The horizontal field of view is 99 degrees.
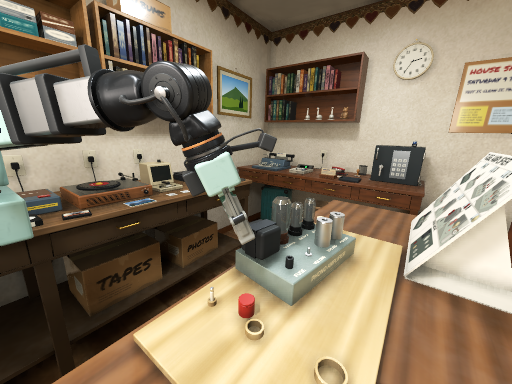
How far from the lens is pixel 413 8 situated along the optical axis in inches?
77.18

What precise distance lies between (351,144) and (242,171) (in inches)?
50.18

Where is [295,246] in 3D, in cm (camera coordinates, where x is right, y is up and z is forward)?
(8.7, -12.0, 48.7)

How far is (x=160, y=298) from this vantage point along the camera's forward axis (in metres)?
1.606

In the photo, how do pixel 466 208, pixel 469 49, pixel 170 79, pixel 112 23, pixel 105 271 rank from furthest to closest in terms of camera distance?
pixel 469 49, pixel 112 23, pixel 105 271, pixel 466 208, pixel 170 79

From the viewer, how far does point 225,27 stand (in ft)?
7.193

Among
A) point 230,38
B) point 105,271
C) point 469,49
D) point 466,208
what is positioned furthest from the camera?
point 230,38

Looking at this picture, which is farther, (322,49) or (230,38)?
(322,49)

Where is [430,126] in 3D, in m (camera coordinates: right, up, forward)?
(1.612, 0.605, 2.038)

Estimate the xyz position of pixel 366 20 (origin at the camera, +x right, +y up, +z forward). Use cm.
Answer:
(109.2, 169.5, 218.0)

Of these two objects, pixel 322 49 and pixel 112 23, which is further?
pixel 322 49

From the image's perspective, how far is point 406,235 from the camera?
69.8 centimetres

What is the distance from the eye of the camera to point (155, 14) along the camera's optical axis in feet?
4.822

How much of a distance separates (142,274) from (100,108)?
4.458ft

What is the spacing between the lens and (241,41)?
239.7cm

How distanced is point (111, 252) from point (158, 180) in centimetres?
50.5

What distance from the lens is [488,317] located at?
381 mm

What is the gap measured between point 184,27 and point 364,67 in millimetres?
1692

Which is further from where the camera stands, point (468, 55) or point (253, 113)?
point (253, 113)

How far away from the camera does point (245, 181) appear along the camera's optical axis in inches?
71.90

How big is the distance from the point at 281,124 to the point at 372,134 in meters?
1.117

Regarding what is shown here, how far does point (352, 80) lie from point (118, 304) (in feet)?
9.171

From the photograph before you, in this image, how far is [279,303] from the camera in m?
0.381
